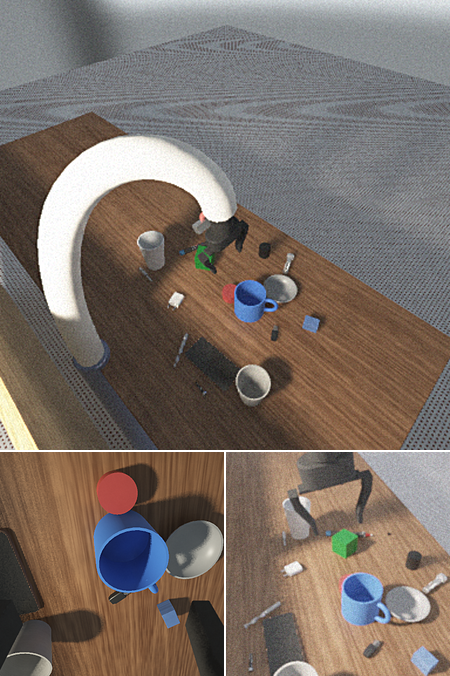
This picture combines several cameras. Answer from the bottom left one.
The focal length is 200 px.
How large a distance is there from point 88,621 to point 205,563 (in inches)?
9.15

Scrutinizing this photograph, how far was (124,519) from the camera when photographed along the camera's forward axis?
238mm

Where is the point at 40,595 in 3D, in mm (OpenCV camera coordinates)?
(-118, 51, 335)

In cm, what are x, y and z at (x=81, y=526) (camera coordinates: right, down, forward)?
(-4.3, -5.4, 28.6)

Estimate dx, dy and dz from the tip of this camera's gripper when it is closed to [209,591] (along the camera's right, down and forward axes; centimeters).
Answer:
(19.3, 3.1, 28.6)

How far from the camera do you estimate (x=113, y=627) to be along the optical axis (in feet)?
1.284

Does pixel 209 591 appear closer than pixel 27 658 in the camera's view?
No

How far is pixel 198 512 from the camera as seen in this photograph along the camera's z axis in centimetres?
29.6

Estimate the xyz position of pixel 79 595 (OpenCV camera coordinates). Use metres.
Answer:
(-0.056, 0.053, 0.344)

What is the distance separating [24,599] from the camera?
1.068 feet

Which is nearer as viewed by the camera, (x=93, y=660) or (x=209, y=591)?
(x=209, y=591)

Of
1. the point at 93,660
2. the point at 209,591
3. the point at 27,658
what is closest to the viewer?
the point at 27,658

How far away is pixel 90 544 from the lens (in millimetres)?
301

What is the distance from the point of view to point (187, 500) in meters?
0.285

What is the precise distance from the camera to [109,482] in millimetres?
235

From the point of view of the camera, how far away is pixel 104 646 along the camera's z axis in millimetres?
415

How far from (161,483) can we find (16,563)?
23.3cm

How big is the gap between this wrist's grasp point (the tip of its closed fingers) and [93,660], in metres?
0.388

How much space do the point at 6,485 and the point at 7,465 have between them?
2.3cm

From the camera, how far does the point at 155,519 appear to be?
0.294 meters

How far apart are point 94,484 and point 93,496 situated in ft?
0.051

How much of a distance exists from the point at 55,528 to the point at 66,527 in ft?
0.047

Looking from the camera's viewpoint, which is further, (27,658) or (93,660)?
(93,660)

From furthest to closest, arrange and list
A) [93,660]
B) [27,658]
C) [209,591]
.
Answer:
[93,660] → [209,591] → [27,658]

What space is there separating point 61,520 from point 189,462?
190 mm

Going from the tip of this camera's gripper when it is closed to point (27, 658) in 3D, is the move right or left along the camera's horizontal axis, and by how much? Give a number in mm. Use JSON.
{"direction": "left", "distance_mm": 141}
